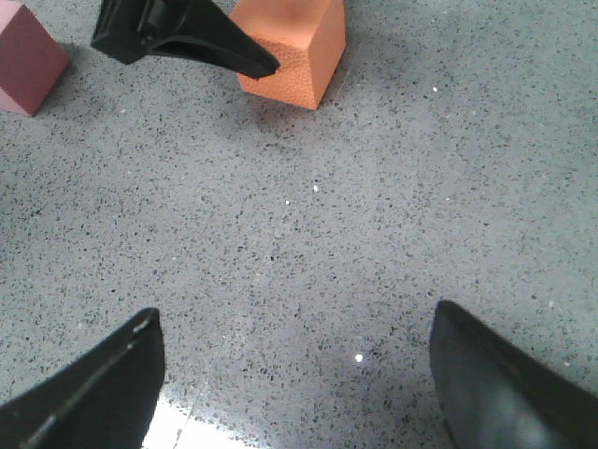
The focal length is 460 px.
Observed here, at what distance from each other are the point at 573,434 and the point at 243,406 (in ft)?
0.713

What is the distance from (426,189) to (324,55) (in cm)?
11.2

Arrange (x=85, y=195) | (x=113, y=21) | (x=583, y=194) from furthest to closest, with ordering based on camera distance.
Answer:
(x=85, y=195), (x=583, y=194), (x=113, y=21)

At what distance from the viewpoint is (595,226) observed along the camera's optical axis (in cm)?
27.1

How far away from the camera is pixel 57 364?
10.99 inches

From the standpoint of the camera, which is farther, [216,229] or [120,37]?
[216,229]

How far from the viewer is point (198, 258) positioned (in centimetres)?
29.5

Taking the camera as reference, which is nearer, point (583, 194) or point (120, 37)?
point (120, 37)

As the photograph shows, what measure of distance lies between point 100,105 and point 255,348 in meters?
0.226

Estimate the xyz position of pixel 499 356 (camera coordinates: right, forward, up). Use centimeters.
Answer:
(3.8, 8.7, -2.7)

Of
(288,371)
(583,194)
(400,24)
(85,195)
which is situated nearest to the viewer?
(288,371)

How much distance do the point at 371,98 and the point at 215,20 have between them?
0.432 ft

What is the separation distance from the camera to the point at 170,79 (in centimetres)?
36.1

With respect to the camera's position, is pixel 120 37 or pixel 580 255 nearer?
pixel 120 37

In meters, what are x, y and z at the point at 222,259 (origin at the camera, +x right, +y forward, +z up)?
(-0.047, 0.293, -0.029)

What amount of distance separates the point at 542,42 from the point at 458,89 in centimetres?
7.1

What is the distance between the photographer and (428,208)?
0.289 meters

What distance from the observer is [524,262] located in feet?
0.877

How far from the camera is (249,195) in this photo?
309 mm

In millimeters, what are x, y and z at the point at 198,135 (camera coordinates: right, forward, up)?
(-71, 336, 57)

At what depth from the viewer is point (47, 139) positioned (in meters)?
0.352

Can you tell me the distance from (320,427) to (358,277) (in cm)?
8.5

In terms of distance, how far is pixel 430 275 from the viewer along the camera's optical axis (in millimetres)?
272
